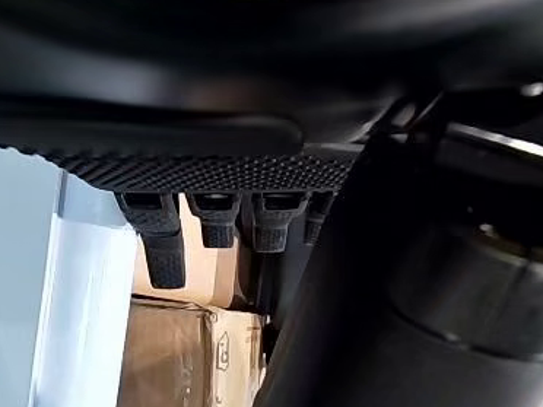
- From where this photo was taken, how far away is the spot at pixel (89, 102)?
- 6.3cm
- Taking the spot at pixel (431, 226) as the reference, how far behind it is the spot at pixel (73, 398) in depth?
- 8.5cm
- What distance separates the spot at pixel (413, 372) from the camera?
- 6.6cm
- Which sits in front relative to the camera, the spot at pixel (133, 197) or the spot at pixel (120, 180)?
- The spot at pixel (120, 180)
- What is the depth value of the spot at pixel (167, 212)?
- 13.3cm
- what's the real distance the spot at pixel (431, 226) to the spot at pixel (120, 180)
- 6.4cm
